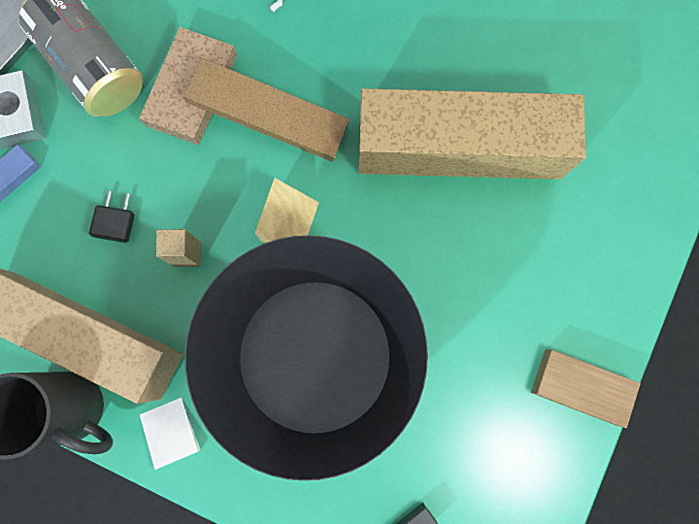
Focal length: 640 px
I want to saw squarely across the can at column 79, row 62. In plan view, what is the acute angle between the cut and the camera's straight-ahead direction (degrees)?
51
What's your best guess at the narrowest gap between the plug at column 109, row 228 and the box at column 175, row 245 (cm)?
4.6
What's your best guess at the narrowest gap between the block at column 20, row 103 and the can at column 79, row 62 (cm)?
2.5
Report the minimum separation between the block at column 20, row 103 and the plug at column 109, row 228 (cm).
9.1
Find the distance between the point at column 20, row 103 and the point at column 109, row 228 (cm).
15.7
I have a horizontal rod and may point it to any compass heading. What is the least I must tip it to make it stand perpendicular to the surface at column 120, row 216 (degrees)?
89
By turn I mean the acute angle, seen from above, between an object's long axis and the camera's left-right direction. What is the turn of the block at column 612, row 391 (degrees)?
21
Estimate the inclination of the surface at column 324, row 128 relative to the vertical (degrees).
81
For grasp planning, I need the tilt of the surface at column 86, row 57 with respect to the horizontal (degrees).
2
